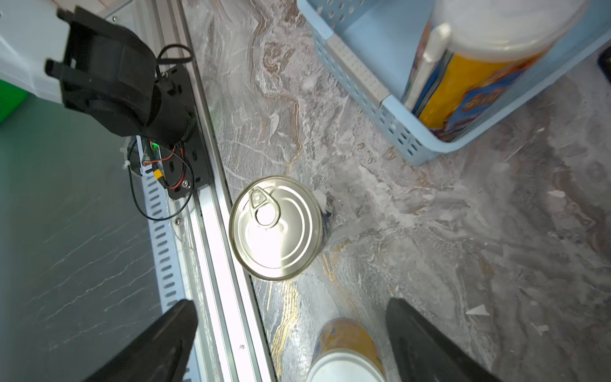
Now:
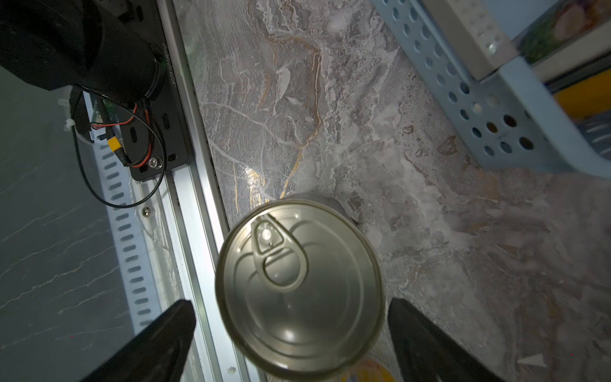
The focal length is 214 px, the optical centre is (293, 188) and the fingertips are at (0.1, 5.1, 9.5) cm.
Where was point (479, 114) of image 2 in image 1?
[395, 129]
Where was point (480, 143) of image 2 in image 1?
[404, 148]
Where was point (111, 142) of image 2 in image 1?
[156, 173]
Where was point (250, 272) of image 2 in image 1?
[248, 221]
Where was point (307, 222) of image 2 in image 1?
[279, 188]
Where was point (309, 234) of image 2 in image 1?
[280, 194]
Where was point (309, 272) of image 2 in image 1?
[280, 214]
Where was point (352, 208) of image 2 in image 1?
[327, 204]
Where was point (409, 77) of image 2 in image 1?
[357, 112]
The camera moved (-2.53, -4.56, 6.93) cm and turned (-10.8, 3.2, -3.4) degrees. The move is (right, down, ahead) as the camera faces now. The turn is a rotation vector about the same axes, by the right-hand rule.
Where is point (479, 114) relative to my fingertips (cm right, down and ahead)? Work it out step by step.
Same point in image 1: (395, 129)
Lens distortion: small
Corrected for the turn = (395, 129) rotated by (10.8, -3.2, 3.4) degrees = (392, 91)
Shift in x = 392 - 479 = -87 px
Pixels from centre = 392 - 293 = 99 px
Depth = (focal length * move right - pixels from centre * move ahead) / shift = (214 * (-2.53) - 99 * 6.93) / (-87) = (-541.42 - 686.07) / (-87) = -1227.49 / (-87) = 14.1 cm
Right of the camera: about 12.3 cm
Down from the camera: about -4.6 cm
Offset = (right, down, depth) - fingertips = (12.3, -4.6, 14.1) - (0.1, 5.1, 9.5) = (12.2, -9.7, 4.6) cm
Would the fingertips close on that exact spot? no
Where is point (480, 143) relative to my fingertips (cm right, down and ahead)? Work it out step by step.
Same point in image 1: (404, 148)
Lens distortion: small
Corrected for the turn = (404, 148) rotated by (10.8, -3.2, 3.4) degrees = (398, 113)
Shift in x = 398 - 480 = -82 px
Pixels from centre = 398 - 293 = 105 px
Depth = (focal length * move right - pixels from centre * move ahead) / shift = (214 * (-2.53) - 105 * 6.93) / (-82) = (-541.42 - 727.65) / (-82) = -1269.07 / (-82) = 15.5 cm
Right of the camera: about 13.7 cm
Down from the camera: about -3.0 cm
Offset = (right, down, depth) - fingertips = (13.7, -3.0, 15.5) - (0.1, 5.1, 9.5) = (13.6, -8.1, 6.0) cm
Would the fingertips close on that exact spot? no
